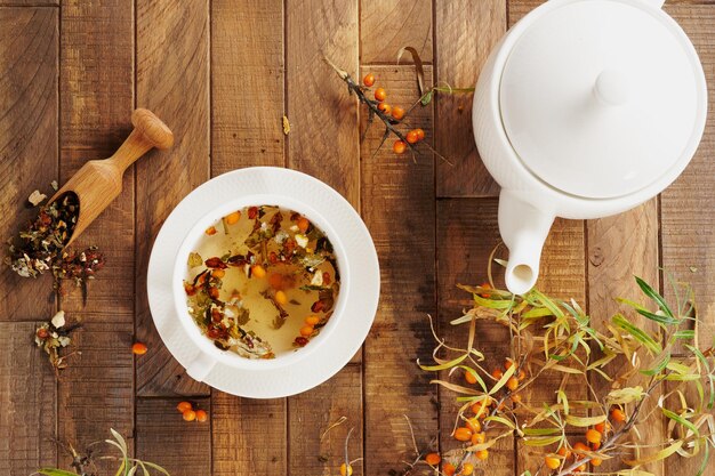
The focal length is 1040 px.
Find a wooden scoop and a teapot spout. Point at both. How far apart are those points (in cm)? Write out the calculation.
Wooden scoop: at (113, 169), depth ≈ 70.4 cm
Teapot spout: at (522, 239), depth ≈ 60.5 cm
Offset across the image ≈ 26.5 cm
Depth offset = 70.4 − 60.5 = 9.9 cm
Total distance = √(offset across the image² + depth offset²) = √(26.5² + 9.9²) = 28.3 cm
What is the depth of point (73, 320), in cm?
72.0
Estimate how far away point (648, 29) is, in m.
0.57
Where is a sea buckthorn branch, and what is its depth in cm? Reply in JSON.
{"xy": [385, 115], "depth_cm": 70.6}
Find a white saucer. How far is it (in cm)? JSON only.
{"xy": [321, 345], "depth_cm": 67.2}
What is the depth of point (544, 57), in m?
0.57
